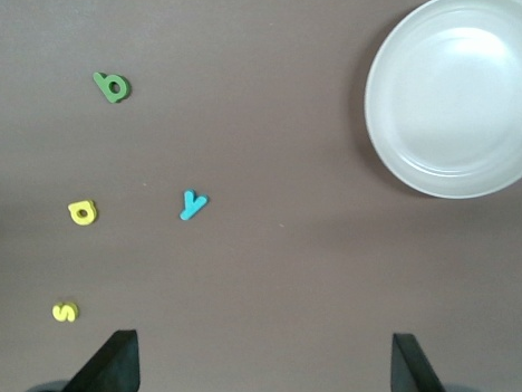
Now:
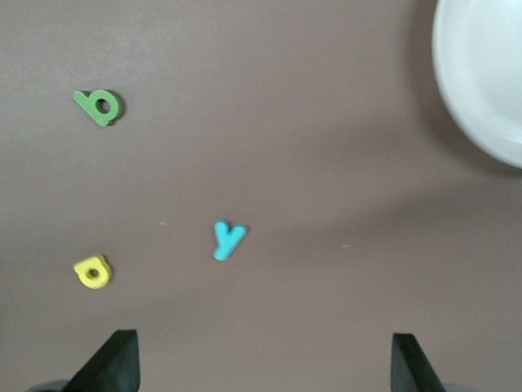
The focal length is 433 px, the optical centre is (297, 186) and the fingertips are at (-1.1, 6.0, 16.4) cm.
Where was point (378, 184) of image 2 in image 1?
[315, 185]
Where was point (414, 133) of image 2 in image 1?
[345, 152]
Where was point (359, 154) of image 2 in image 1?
[303, 160]
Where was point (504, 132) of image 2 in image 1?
[409, 163]
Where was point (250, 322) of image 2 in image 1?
[199, 271]
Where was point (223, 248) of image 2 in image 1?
[187, 211]
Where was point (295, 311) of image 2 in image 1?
[235, 269]
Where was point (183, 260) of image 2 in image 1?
[155, 215]
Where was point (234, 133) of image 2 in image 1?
[211, 126]
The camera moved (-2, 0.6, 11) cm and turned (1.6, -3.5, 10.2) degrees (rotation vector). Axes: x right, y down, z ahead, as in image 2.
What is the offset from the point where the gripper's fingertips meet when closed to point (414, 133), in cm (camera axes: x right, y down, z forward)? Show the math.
Same point in image 1: (345, 152)
Lens distortion: small
Without the rotation = (345, 152) rotated by (-1.6, 3.5, -10.2) degrees = (366, 153)
Disparity in x = 366 - 414 = -48 px
Pixels from centre = 366 - 297 = 69 px
Depth = (focal length · move right - pixels from centre · move ahead) / disparity = (433 · (-2) - 69 · 11) / (-48) = (-866 - 759) / (-48) = -1625 / (-48) = 33.9 cm
Right of the camera = (x - centre x) · depth / focal length = (414 - 297) · 33.9 / 433 = 9.2 cm
Down from the camera = (y - centre y) · depth / focal length = (133 - 186) · 33.9 / 433 = -4.1 cm
Offset = (right, down, depth) - fingertips = (9.2, -4.1, 33.9) - (-1.1, 6.0, 16.4) = (10.3, -10.1, 17.5) cm
Between the fingers? no
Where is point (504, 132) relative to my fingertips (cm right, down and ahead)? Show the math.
Same point in image 1: (409, 163)
Lens distortion: small
Without the rotation = (409, 163) rotated by (-1.6, 3.5, -10.2) degrees = (432, 153)
Disparity in x = 432 - 504 = -72 px
Pixels from centre = 432 - 297 = 135 px
Depth = (focal length · move right - pixels from centre · move ahead) / disparity = (433 · (-2) - 135 · 11) / (-72) = (-866 - 1485) / (-72) = -2351 / (-72) = 32.7 cm
Right of the camera = (x - centre x) · depth / focal length = (504 - 297) · 32.7 / 433 = 15.6 cm
Down from the camera = (y - centre y) · depth / focal length = (132 - 186) · 32.7 / 433 = -4.1 cm
Offset = (right, down, depth) - fingertips = (15.6, -4.1, 32.7) - (-1.1, 6.0, 16.4) = (16.7, -10.1, 16.3) cm
Between the fingers? no
